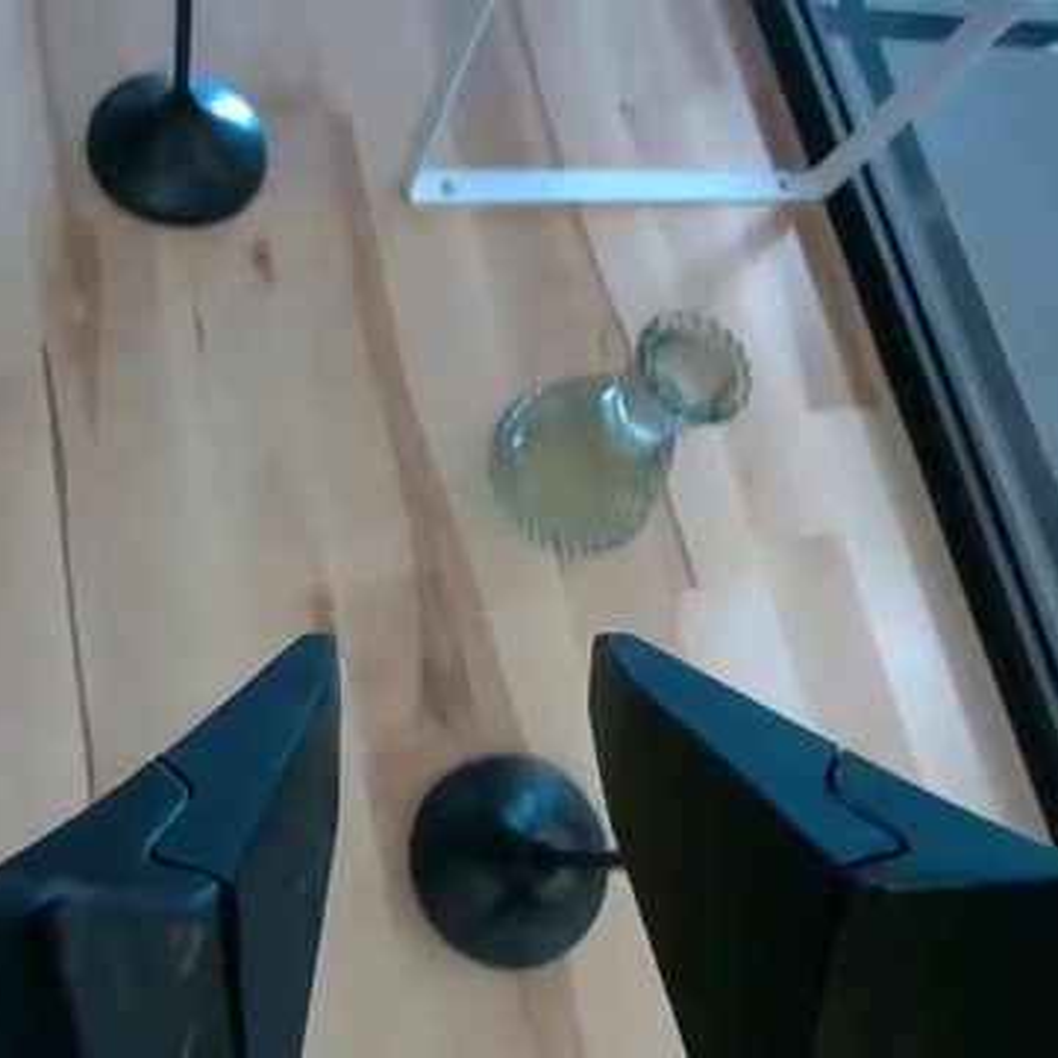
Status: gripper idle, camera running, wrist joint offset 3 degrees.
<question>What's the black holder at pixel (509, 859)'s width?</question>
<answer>roughly 6.8 cm</answer>
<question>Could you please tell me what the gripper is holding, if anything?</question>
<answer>Nothing</answer>
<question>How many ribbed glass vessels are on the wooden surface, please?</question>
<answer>One</answer>
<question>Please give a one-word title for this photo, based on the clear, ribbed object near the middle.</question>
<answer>Vase</answer>
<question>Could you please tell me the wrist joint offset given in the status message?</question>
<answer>3 degrees</answer>
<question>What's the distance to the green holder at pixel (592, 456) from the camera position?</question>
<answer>roughly 33.2 cm</answer>
